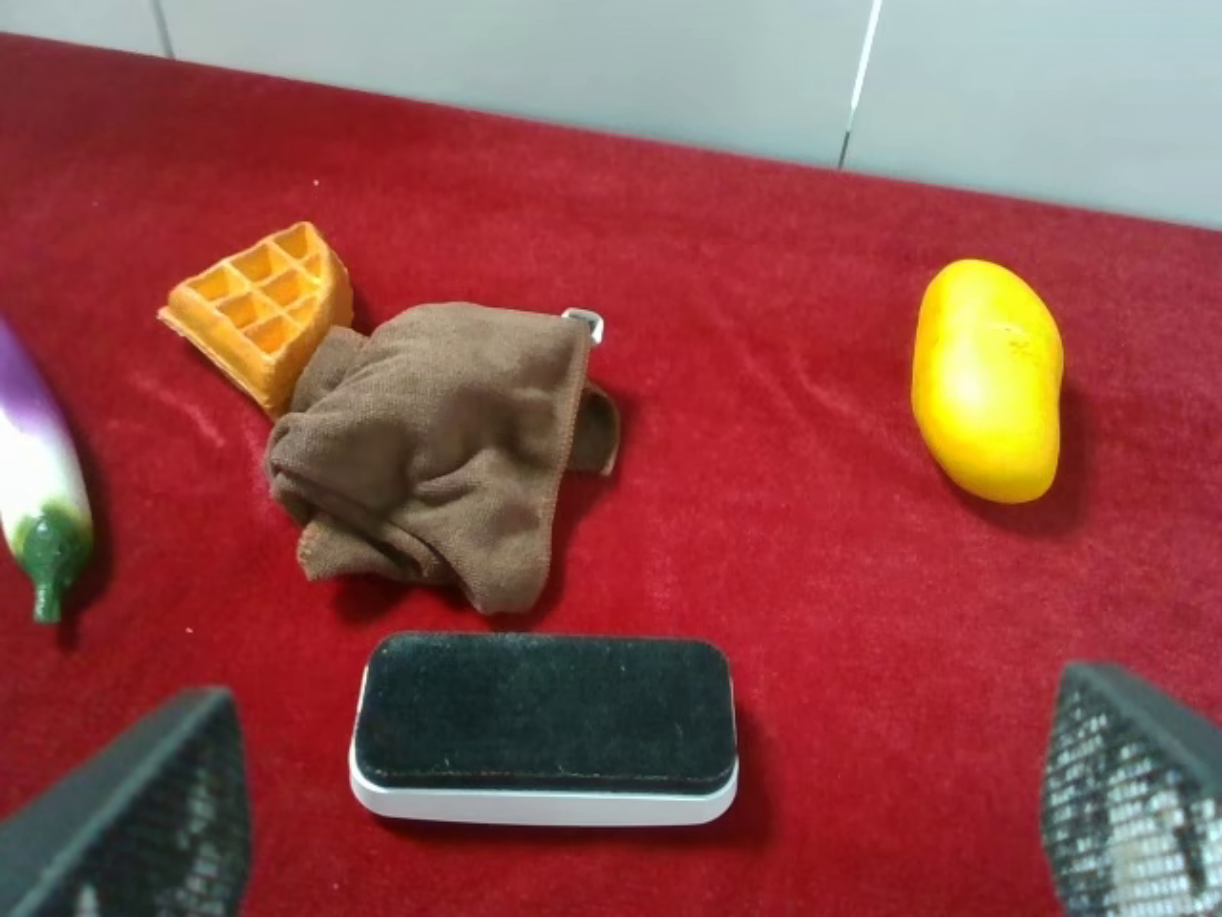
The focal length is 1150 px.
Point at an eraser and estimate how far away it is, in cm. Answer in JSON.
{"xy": [547, 725], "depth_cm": 34.5}
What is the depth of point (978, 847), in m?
0.365
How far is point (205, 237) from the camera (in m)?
0.556
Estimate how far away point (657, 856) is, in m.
0.356
